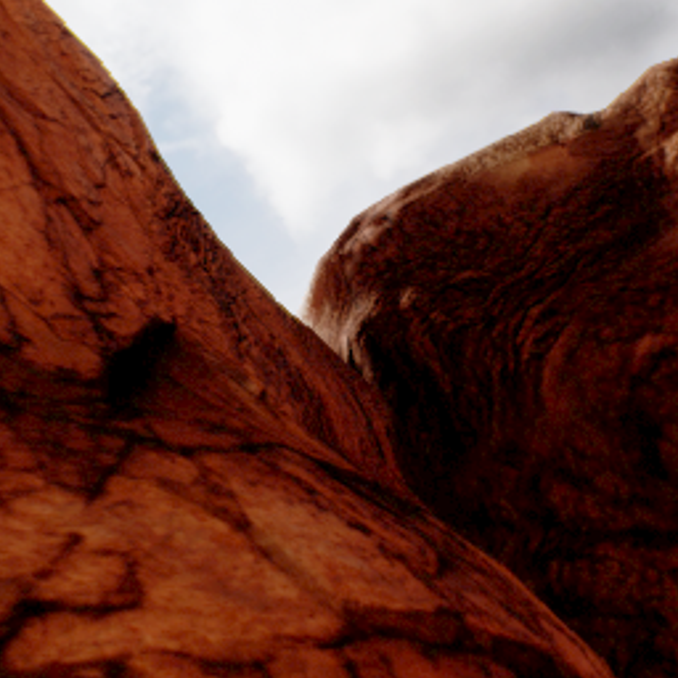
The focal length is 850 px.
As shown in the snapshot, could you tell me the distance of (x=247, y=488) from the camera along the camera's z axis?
198 inches

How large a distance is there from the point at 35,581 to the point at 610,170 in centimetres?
1369

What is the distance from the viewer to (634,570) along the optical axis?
12.4 meters

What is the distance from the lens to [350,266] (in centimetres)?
1672

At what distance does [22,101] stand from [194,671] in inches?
251

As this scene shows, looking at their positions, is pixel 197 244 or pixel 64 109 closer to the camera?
pixel 64 109

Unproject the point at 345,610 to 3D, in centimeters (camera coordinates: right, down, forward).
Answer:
(3, 125, 413)

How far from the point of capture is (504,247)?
1547cm

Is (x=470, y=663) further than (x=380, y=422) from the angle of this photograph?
No

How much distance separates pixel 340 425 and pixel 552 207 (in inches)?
321

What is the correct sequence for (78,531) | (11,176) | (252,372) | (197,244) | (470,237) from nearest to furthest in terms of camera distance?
(78,531), (11,176), (252,372), (197,244), (470,237)

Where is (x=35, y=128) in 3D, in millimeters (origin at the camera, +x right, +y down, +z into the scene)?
(-2899, -2034, 7893)

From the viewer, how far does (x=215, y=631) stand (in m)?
3.59

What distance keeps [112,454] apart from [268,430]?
1.96 metres

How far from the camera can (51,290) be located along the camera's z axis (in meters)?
6.45

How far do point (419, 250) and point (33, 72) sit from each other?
8.90m

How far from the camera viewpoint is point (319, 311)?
55.5ft

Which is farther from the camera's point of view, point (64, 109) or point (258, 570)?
point (64, 109)

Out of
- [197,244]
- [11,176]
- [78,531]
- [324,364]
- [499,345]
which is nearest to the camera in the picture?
[78,531]

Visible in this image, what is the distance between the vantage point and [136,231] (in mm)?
8772

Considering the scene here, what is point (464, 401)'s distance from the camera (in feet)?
47.1

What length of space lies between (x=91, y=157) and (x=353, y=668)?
6.63 metres

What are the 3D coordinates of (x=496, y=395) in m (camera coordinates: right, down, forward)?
(2.56, 0.86, 14.04)
